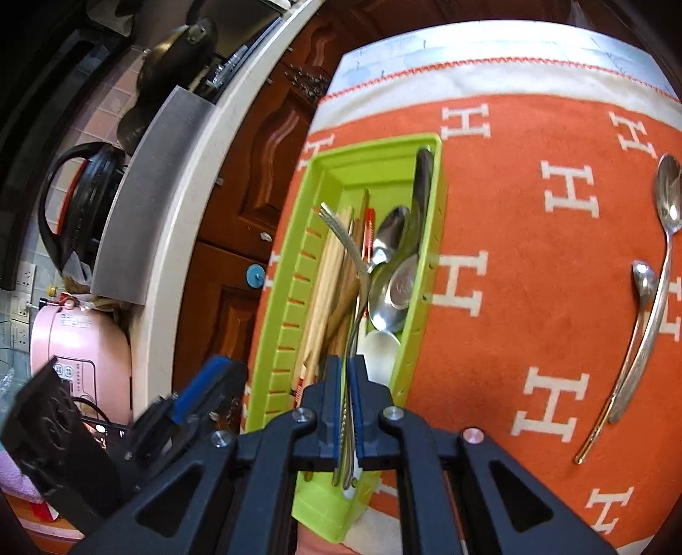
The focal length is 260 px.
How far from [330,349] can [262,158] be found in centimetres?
35.6

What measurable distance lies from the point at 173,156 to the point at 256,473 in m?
0.42

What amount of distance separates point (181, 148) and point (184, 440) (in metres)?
0.40

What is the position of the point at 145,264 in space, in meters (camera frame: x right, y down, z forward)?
(-0.274, -0.042, 0.289)

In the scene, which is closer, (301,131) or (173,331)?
(173,331)

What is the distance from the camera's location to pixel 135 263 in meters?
0.28

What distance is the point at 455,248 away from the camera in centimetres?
17.0

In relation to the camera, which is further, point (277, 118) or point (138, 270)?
point (277, 118)

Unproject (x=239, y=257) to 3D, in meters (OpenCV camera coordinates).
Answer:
(-0.157, -0.057, 0.379)

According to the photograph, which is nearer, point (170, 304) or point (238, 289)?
point (170, 304)

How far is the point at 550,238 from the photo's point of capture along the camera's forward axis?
129 mm

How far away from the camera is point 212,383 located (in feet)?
0.45

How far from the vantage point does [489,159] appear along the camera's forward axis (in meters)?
0.16

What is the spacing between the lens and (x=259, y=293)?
417mm

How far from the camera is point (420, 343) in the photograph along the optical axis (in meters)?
0.17

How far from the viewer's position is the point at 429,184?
5.68 inches

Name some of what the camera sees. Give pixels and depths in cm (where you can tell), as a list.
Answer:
- fork (350, 249)
- green tray (294, 273): 21.2 cm

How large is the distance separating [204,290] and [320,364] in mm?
227
